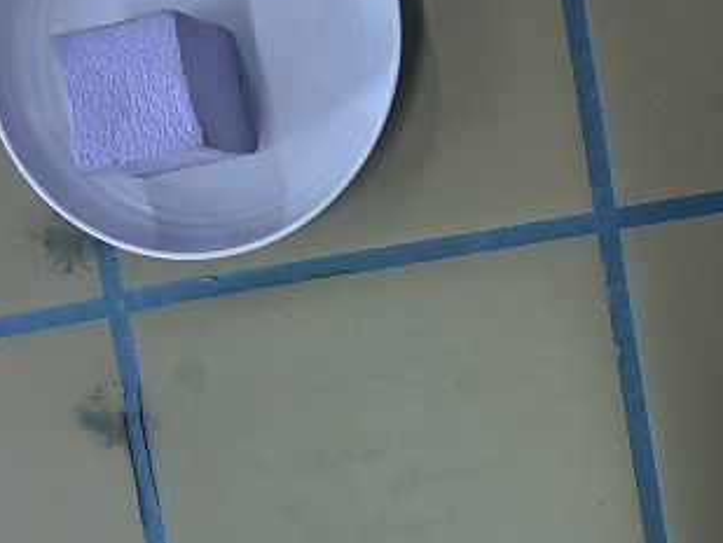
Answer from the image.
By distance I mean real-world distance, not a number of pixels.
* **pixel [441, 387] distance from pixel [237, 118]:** 15.4 centimeters
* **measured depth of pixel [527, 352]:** 49.4 centimeters
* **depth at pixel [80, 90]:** 46.9 centimeters
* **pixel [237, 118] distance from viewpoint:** 50.1 centimeters
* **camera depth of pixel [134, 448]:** 54.1 centimeters
